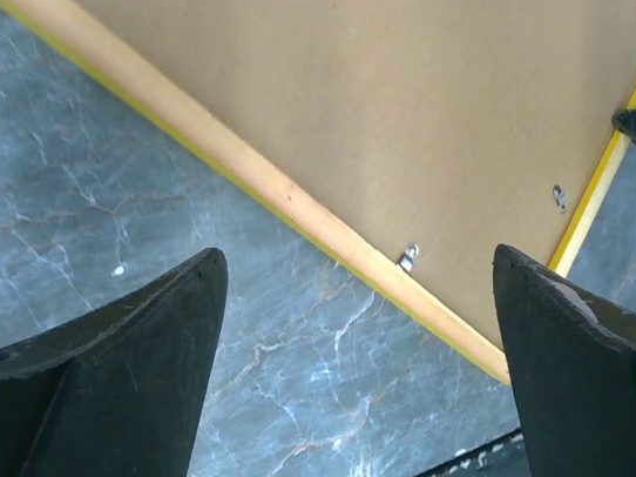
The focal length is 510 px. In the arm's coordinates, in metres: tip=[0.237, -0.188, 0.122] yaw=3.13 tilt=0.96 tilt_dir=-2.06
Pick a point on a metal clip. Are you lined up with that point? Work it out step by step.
Metal clip: pixel (406, 260)
Going straight down, the gripper lands at: (229, 223)
Error right in the image: about 0.105 m
Error up in the image: about -0.029 m
Image right, in the arm's axes = (cos(yaw), sin(yaw)) = (cos(3.13), sin(3.13)) = (-1.000, 0.012)
Image up, in the arm's axes = (-sin(yaw), cos(yaw)) = (-0.012, -1.000)
Move = error right * image right + error up * image up = 0.105 * (-1.000, 0.012) + (-0.029) * (-0.012, -1.000) = (-0.105, 0.030) m
Goal = tip + move = (0.237, -0.188) + (-0.105, 0.030) = (0.132, -0.158) m
Distance to move = sqrt((-0.105)^2 + 0.030^2) = 0.109 m
Lined up (within 0.02 m)? 0.109 >= 0.02, so no
